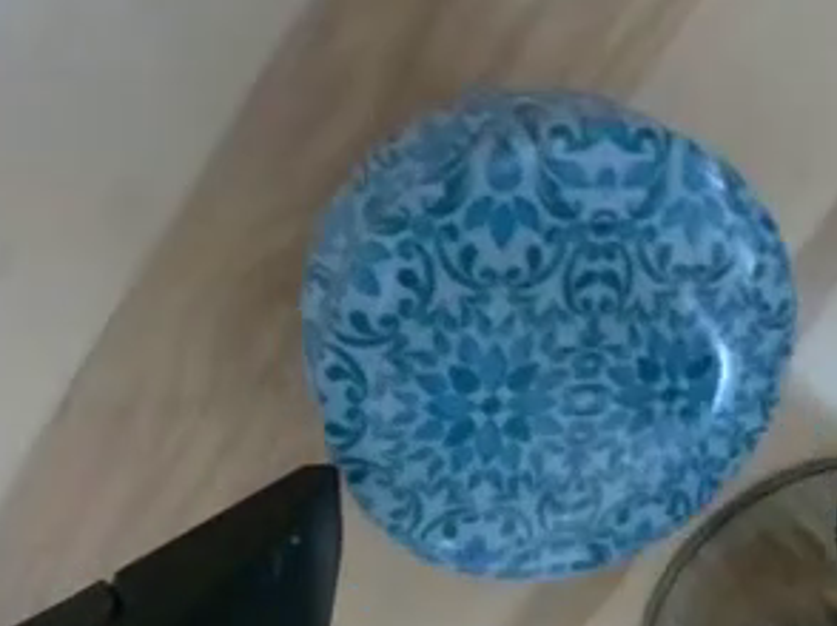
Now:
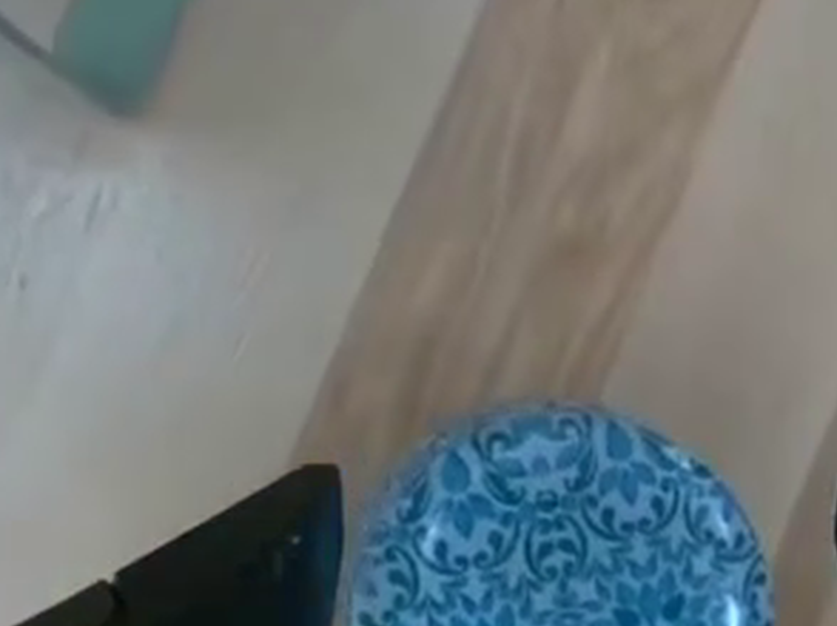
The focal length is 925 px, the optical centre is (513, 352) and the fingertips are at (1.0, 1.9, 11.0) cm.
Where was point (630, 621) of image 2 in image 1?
[652, 373]
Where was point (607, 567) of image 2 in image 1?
[646, 311]
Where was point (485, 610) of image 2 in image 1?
[502, 335]
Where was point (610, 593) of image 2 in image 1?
[641, 339]
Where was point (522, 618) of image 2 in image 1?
[540, 351]
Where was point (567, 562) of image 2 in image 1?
[605, 297]
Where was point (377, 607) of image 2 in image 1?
[376, 308]
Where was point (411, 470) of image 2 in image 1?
[437, 151]
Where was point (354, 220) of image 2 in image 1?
out of view
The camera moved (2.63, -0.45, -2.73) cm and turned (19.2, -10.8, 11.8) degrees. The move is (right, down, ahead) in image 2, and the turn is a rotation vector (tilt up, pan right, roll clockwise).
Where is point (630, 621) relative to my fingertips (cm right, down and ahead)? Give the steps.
Match in image 1: (652, 373)
Lens distortion: small
Without the rotation = (652, 373) rotated by (-19.2, 10.8, -11.8) degrees = (889, 653)
Parallax in x = 889 − 630 = 259 px
Pixels from centre = 889 − 513 = 376 px
Depth = (focal length × move right − pixels from centre × move ahead) ÷ parallax = (925 × 2.63 − 376 × (-2.73)) ÷ 259 = (2432.75 − (-1026.48)) ÷ 259 = 3459.23 ÷ 259 = 13.4 cm
Right of the camera = (x − centre x) × depth ÷ focal length = (630 − 513) × 13.4 ÷ 925 = 1.7 cm
Down from the camera = (y − centre y) × depth ÷ focal length = (621 − 352) × 13.4 ÷ 925 = 3.9 cm
From the fingertips = (right, down, depth) − fingertips = (1.7, 3.9, 13.4) − (1.0, 1.9, 11.0) = (0.7, 2.0, 2.4) cm
Would the fingertips close on that exact spot? no
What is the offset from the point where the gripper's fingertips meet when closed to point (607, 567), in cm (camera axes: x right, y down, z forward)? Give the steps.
Match in image 1: (646, 311)
Lens distortion: small
Without the rotation = (646, 311) rotated by (-19.2, 10.8, -11.8) degrees = (862, 584)
Parallax in x = 862 − 607 = 255 px
Pixels from centre = 862 − 513 = 349 px
Depth = (focal length × move right − pixels from centre × move ahead) ÷ parallax = (925 × 2.63 − 349 × (-2.73)) ÷ 255 = (2432.75 − (-952.77)) ÷ 255 = 3385.52 ÷ 255 = 13.3 cm
Right of the camera = (x − centre x) × depth ÷ focal length = (607 − 513) × 13.3 ÷ 925 = 1.4 cm
Down from the camera = (y − centre y) × depth ÷ focal length = (567 − 352) × 13.3 ÷ 925 = 3.1 cm
From the fingertips = (right, down, depth) − fingertips = (1.4, 3.1, 13.3) − (1.0, 1.9, 11.0) = (0.4, 1.2, 2.3) cm
Would the fingertips close on that exact spot? no
